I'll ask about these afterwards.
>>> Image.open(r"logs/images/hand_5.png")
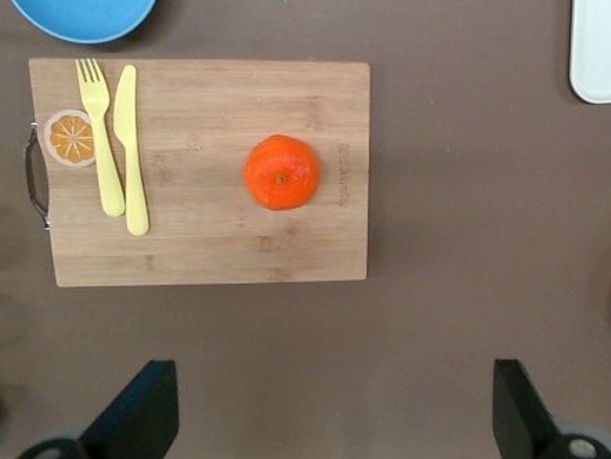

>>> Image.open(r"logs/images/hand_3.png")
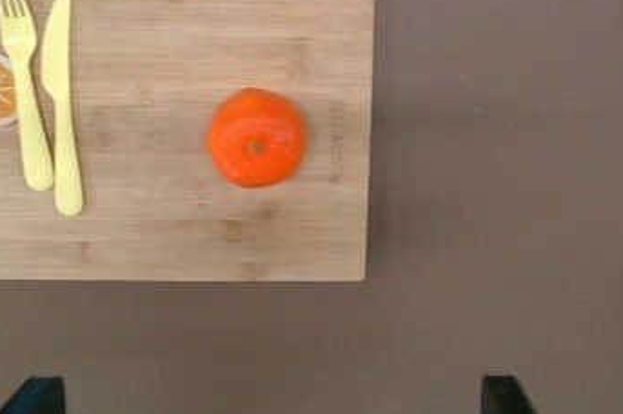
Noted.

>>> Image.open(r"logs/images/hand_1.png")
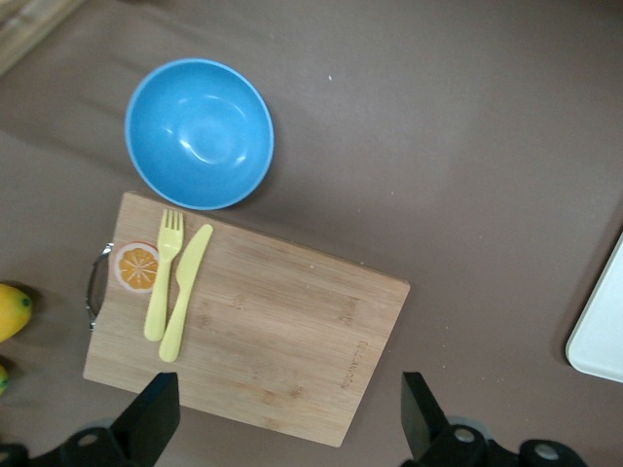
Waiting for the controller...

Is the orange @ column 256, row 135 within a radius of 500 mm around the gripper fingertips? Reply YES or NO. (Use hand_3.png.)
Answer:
YES
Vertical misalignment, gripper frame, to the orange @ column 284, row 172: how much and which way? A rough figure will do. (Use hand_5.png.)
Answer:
Up: 30 mm
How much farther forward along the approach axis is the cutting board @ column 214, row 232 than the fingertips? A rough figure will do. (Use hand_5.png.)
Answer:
401 mm
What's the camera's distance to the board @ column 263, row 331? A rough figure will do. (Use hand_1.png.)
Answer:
439 mm
